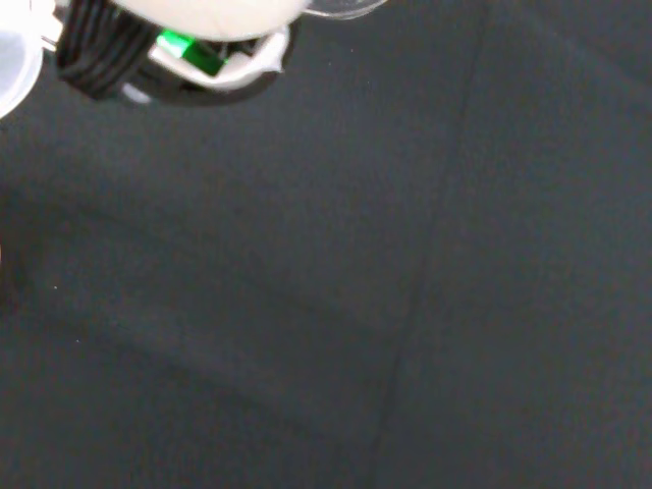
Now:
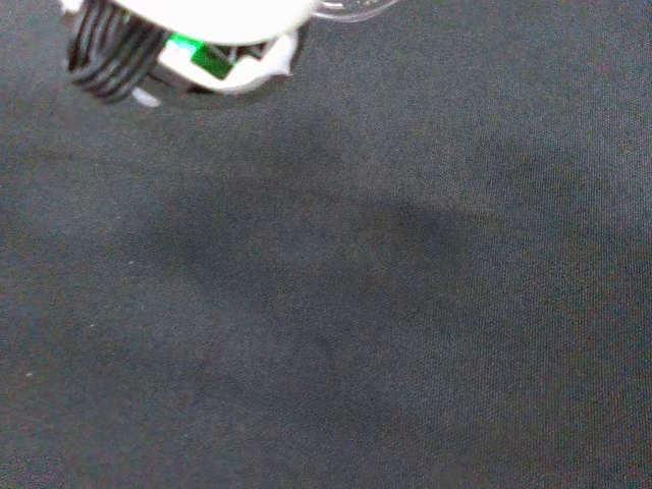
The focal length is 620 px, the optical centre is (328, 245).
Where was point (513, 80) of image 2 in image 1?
[359, 240]
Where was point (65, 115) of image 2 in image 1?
[112, 188]
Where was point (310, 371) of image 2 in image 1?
[224, 371]
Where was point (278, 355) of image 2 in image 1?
[210, 359]
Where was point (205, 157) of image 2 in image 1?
[190, 238]
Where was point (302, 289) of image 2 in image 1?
[228, 328]
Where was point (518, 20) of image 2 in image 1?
[370, 205]
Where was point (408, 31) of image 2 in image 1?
[313, 193]
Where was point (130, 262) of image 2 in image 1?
[139, 290]
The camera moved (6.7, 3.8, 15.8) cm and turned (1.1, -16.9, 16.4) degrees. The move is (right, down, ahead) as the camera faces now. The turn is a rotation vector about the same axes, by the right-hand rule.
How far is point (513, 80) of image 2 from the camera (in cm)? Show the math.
In image 1: (359, 240)
Lens distortion: small
Corrected for the turn = (359, 240) rotated by (-1.1, 16.9, -16.4) degrees = (547, 216)
Disparity in y = 216 − 80 = 136 px
Pixels from centre = 216 − 245 = -29 px
Depth = (focal length × move down − pixels from centre × move ahead) / disparity = (620 × 3.8 − (-29) × 15.8) / 136 = (2356 − (-458.2)) / 136 = 2814.2 / 136 = 20.7 cm
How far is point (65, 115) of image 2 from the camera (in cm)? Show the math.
In image 1: (112, 188)
Lens distortion: small
Corrected for the turn = (112, 188) rotated by (-1.1, 16.9, -16.4) degrees = (296, 237)
Disparity in x = 296 − 65 = 231 px
Pixels from centre = 296 − 328 = -32 px
Depth = (focal length × move right − pixels from centre × move ahead) / disparity = (620 × 6.7 − (-32) × 15.8) / 231 = (4154 − (-505.6)) / 231 = 4659.6 / 231 = 20.2 cm
